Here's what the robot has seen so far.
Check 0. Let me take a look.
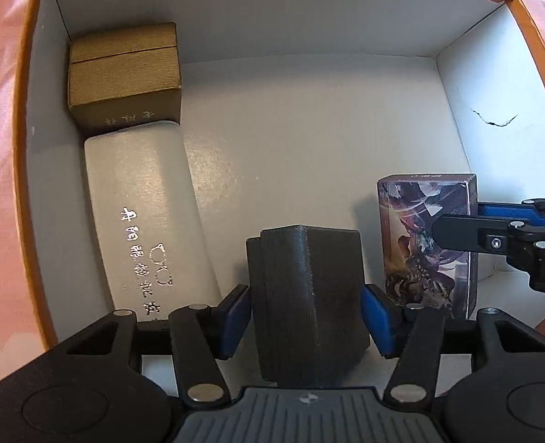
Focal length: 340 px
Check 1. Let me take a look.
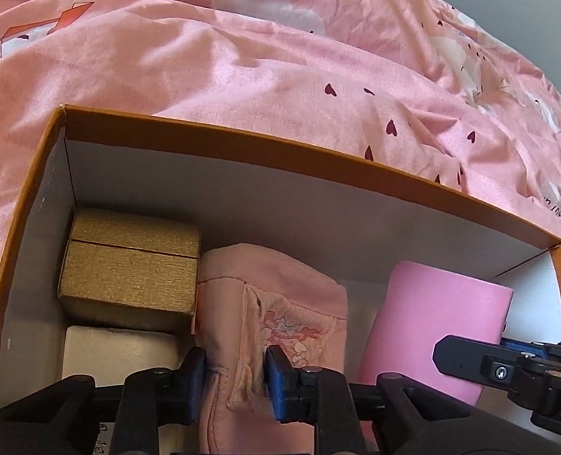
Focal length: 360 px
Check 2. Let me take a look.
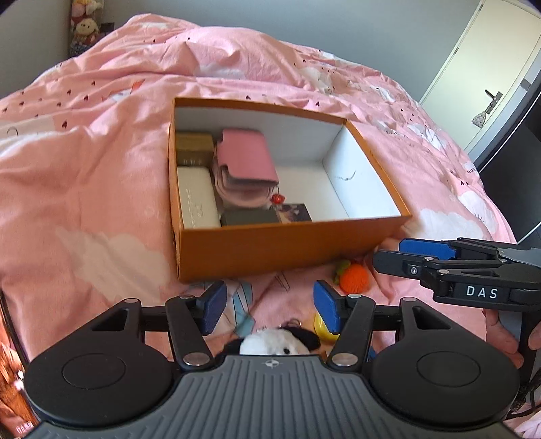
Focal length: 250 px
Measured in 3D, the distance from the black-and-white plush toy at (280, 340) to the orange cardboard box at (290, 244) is 9.9 centimeters.
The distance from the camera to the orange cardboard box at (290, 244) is 26.2 centimeters.
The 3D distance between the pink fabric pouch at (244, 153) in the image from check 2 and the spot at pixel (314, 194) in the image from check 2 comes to 15.0 centimeters.
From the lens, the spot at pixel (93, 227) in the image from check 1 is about 14.1 centimeters away.
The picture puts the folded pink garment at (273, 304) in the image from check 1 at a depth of 15.2 centimeters.
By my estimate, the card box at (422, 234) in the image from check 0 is 18.2 centimeters from the camera.
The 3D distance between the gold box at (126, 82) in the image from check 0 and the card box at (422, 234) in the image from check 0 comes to 17.6 centimeters.
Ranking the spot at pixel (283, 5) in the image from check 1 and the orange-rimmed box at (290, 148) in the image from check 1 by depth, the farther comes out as the spot at pixel (283, 5) in the image from check 1.
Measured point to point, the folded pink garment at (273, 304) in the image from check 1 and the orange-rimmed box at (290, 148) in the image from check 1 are 6.5 centimeters apart.
